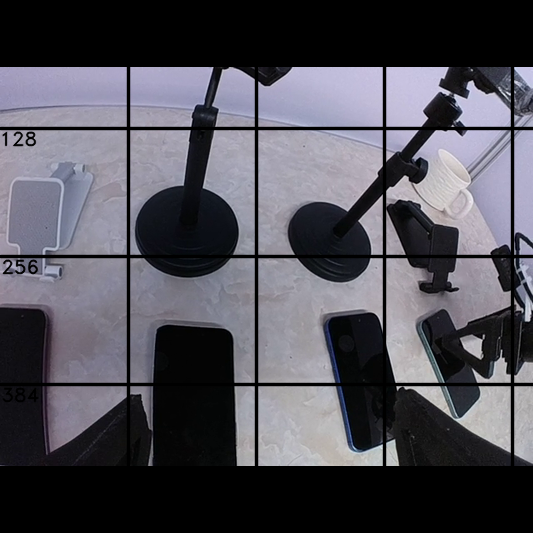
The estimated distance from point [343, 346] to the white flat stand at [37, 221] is 33 cm.
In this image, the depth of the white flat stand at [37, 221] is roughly 22 cm.
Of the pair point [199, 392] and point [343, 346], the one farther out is point [343, 346].
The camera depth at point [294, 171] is 42 cm.
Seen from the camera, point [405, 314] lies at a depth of 35 cm.
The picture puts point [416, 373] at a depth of 31 cm.
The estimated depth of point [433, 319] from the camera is 35 cm.
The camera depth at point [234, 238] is 31 cm.
